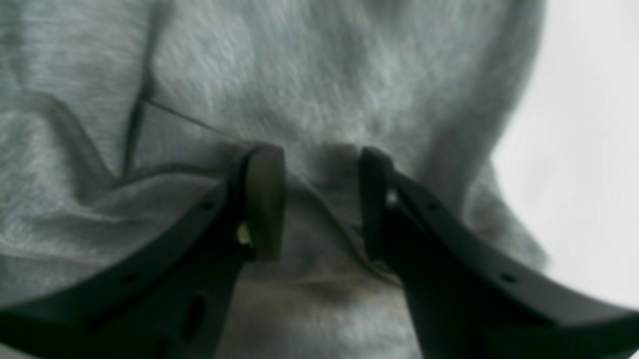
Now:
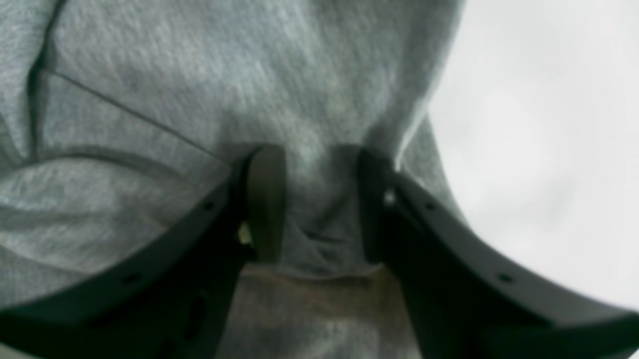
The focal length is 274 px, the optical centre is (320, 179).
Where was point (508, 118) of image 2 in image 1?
[519, 145]
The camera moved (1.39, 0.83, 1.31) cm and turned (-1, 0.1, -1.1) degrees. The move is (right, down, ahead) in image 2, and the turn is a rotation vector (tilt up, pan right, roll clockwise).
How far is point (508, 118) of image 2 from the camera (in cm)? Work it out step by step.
Same point in image 1: (519, 145)
Lens distortion: small
Corrected for the turn = (519, 145) rotated by (1, -0.1, 1.1) degrees = (519, 144)
Disparity in y = 144 - 118 = 26 px
Pixels from centre = 144 - 179 = -35 px
Depth = (focal length × move down - pixels from centre × move ahead) / disparity = (274 × 0.83 - (-35) × 1.31) / 26 = (227.42 - (-45.85)) / 26 = 273.27 / 26 = 10.5 cm
